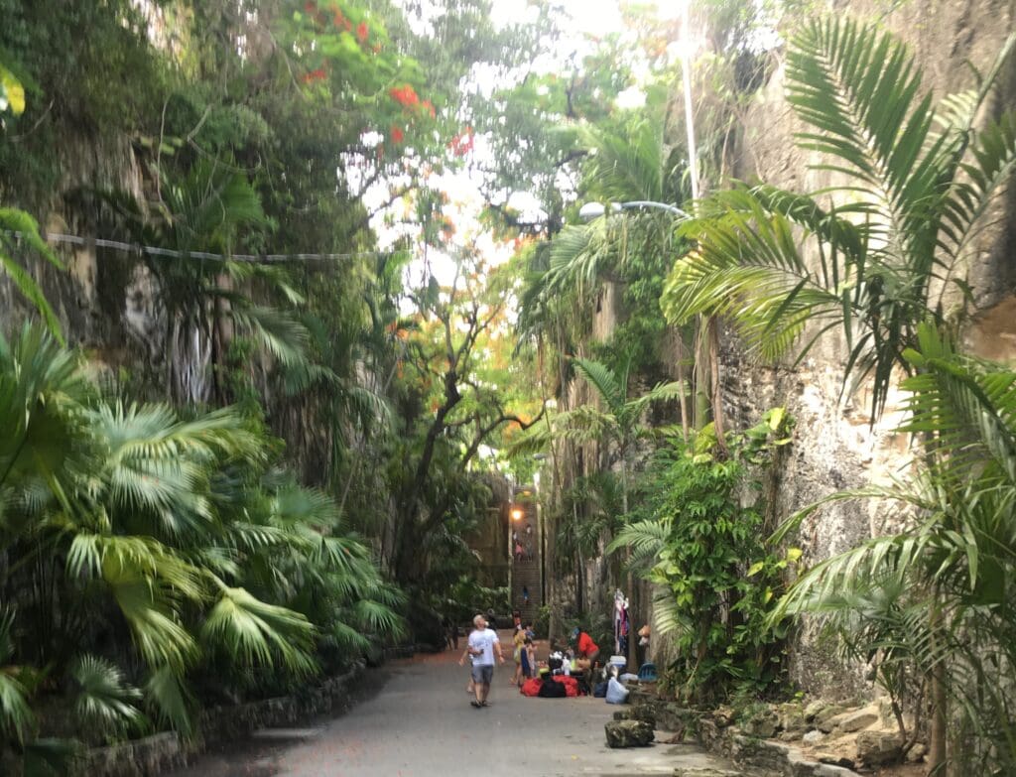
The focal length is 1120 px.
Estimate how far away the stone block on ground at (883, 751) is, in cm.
929.7
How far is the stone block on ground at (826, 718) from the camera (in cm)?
1123.4
